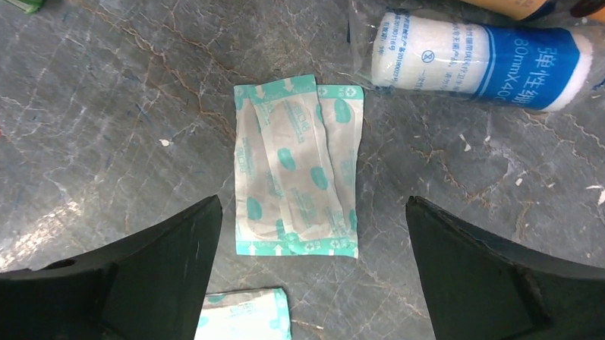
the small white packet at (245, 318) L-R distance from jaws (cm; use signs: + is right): -3.8
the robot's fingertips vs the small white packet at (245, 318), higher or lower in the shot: higher
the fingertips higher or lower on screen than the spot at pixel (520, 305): higher
